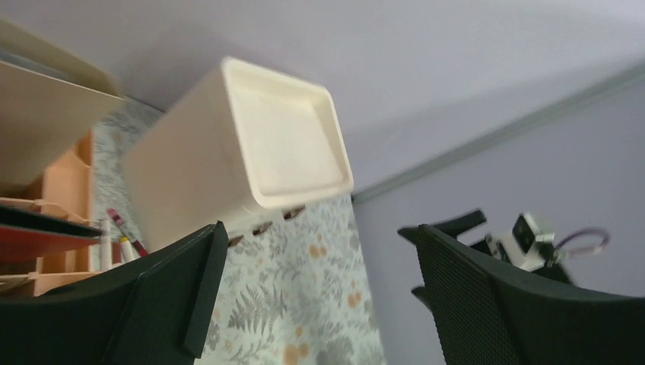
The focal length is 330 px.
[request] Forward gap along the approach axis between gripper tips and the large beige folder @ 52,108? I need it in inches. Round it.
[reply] 4 inches
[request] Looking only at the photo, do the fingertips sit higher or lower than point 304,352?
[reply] Higher
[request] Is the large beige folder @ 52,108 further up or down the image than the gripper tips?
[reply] Up
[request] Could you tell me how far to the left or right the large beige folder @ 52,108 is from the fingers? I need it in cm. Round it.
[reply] Left: 20 centimeters
